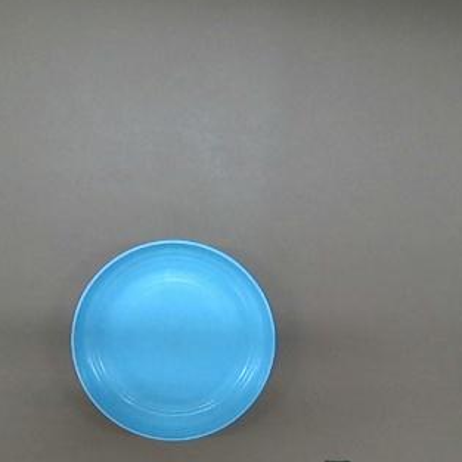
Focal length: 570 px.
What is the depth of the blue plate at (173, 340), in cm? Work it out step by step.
Real size: about 19.8 cm
Edges: (71, 340), (275, 340)
Size in the image = 275 - 71 = 204 px
Depth = focal length * real size / size in the image = 570 * 19.8 / 204 = 55.3 cm
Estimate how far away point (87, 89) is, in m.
0.558
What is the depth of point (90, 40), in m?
0.555
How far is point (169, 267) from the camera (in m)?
0.567
